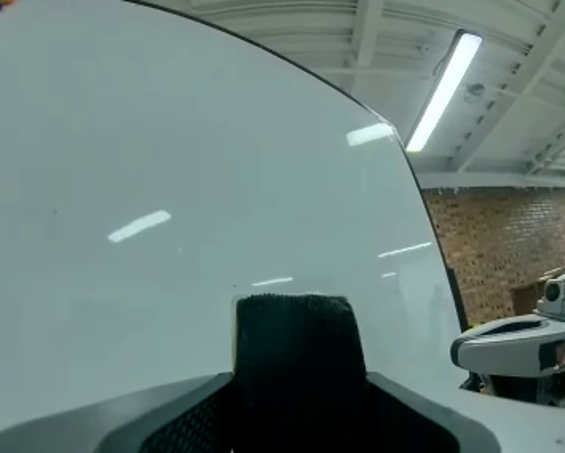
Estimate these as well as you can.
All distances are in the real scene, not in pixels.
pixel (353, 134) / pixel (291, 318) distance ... 62 cm.
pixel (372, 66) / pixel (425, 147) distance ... 158 cm.
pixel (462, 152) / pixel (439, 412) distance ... 394 cm.
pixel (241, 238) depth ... 30 cm.
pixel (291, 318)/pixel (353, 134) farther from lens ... Pixel (353, 134).
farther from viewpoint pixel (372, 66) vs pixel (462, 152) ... Pixel (462, 152).
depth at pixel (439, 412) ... 5 cm.
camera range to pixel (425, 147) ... 294 cm.
